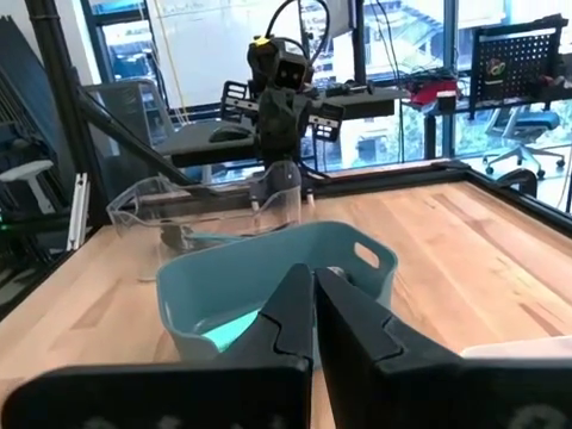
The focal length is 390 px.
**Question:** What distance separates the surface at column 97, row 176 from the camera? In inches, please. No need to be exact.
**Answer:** 28 inches

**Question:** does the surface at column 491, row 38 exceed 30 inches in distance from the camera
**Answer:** Yes

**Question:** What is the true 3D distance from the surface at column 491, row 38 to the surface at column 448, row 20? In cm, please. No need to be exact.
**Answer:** 156 centimeters

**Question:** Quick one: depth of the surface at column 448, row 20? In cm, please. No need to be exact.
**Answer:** 336 centimeters

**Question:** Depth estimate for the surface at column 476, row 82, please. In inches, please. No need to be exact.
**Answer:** 84 inches

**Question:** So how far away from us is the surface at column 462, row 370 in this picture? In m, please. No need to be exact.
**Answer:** 0.04 meters

